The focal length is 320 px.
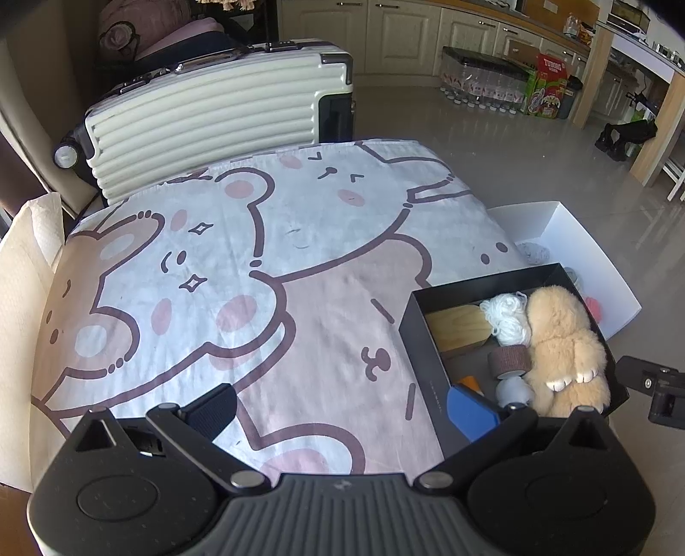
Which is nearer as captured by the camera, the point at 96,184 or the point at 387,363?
the point at 387,363

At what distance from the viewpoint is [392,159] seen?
0.512m

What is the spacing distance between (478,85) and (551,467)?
1.513m

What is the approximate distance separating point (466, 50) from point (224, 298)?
156.6cm

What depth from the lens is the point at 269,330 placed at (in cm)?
33.2

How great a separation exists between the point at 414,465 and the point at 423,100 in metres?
1.399

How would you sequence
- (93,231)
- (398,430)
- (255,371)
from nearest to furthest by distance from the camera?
(398,430), (255,371), (93,231)

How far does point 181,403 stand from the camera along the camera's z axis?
286mm

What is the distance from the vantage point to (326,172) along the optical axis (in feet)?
1.594

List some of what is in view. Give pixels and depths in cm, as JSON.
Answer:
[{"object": "tan plush bunny", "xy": [564, 342], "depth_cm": 25.4}, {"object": "wooden block", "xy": [458, 327], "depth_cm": 30.8}, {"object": "brown tape roll", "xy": [511, 362], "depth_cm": 27.7}, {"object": "bear-print cloth", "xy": [266, 278], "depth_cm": 36.8}, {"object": "cream suitcase", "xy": [213, 128], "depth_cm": 43.7}, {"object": "black box", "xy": [422, 337], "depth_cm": 27.1}]

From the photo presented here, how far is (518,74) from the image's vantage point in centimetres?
97.7

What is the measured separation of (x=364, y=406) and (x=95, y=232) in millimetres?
523

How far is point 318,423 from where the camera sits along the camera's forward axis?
28.2cm

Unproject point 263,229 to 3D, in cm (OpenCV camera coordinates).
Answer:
(-10.5, -11.1, 41.3)

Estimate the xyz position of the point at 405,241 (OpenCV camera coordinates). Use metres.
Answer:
(0.083, -0.092, 0.403)

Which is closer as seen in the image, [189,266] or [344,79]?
[189,266]

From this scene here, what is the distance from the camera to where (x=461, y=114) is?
107.8 cm

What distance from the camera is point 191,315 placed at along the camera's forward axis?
339mm
